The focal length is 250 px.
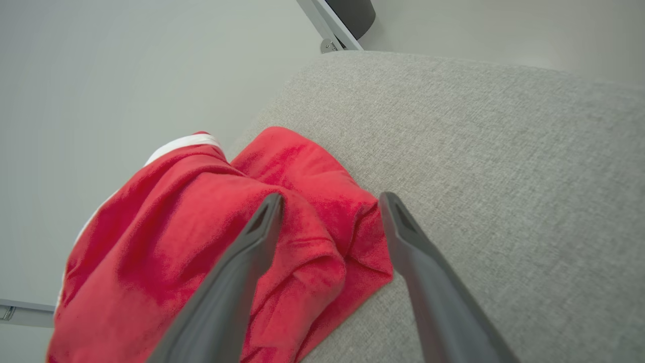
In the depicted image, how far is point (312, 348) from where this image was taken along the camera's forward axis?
0.119m

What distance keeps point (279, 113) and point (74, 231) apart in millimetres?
570

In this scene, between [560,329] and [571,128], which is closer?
[560,329]

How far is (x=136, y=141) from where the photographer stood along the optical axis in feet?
1.590

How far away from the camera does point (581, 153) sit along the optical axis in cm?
10.0

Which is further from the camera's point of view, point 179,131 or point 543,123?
point 179,131

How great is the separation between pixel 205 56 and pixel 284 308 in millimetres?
513

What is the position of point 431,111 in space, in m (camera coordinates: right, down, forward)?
(0.067, -0.042, 0.152)

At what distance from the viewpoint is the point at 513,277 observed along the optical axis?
0.094 metres

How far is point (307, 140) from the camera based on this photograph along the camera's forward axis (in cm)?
18.1

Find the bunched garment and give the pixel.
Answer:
[201, 227]

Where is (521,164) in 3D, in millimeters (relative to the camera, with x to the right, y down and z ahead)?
(91, -7, 111)

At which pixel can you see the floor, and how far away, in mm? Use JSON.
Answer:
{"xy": [125, 75], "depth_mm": 426}

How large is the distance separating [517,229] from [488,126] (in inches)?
2.19

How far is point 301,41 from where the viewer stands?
558 mm

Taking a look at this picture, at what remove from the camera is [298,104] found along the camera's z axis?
240 millimetres

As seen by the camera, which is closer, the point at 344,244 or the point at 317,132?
the point at 344,244

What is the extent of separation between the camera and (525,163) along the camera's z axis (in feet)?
0.362

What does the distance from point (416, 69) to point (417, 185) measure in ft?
0.318
